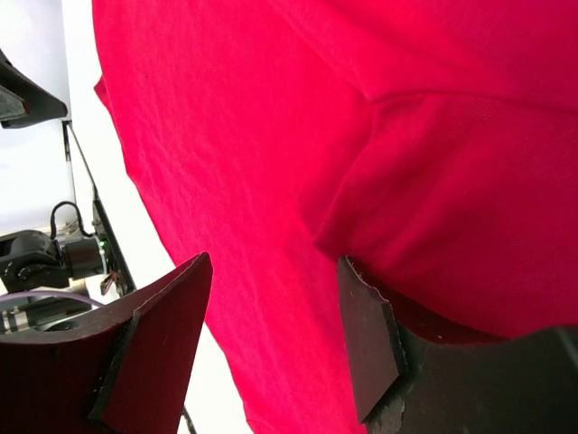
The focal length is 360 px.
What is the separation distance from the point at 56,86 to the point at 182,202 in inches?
22.59

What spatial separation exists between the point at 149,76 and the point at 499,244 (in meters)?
0.29

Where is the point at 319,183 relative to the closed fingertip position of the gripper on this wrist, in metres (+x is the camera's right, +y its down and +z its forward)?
(0.019, -0.033, 0.003)

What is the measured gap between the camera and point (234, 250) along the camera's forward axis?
0.745 feet

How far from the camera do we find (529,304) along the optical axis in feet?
0.31

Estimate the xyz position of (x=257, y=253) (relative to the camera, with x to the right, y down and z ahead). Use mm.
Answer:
(-18, 18, 204)

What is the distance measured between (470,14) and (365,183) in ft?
0.19

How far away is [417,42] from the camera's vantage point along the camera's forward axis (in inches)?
4.14

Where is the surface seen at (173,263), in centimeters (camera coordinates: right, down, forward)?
(-10.8, 3.8, 33.0)

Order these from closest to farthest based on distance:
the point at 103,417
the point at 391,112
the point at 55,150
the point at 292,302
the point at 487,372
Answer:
the point at 487,372, the point at 103,417, the point at 391,112, the point at 292,302, the point at 55,150

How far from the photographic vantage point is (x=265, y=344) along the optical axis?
0.705 feet

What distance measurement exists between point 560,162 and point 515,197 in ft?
0.04

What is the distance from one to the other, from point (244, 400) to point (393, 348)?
206mm

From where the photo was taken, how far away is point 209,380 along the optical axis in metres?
0.32

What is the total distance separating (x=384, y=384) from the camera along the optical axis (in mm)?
81

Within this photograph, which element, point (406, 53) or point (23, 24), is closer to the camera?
point (406, 53)

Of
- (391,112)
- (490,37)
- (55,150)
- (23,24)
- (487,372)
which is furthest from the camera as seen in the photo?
(55,150)

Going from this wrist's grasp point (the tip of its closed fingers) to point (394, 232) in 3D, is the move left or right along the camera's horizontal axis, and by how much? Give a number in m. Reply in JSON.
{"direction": "right", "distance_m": 0.044}

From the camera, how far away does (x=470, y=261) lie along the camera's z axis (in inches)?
4.18

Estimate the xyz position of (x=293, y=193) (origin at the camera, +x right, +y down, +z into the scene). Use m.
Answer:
(0.002, -0.014, 0.167)

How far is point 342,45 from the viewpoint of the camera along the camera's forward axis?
0.13m

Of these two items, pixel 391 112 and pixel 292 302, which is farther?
pixel 292 302

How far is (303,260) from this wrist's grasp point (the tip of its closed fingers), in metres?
0.03

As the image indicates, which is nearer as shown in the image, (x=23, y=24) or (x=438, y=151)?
(x=438, y=151)

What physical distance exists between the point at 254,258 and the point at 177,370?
106mm

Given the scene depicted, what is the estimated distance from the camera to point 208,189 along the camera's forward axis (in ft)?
0.79

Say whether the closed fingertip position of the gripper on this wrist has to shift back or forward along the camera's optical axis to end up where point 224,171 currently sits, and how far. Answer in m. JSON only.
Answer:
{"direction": "forward", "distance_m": 0.069}
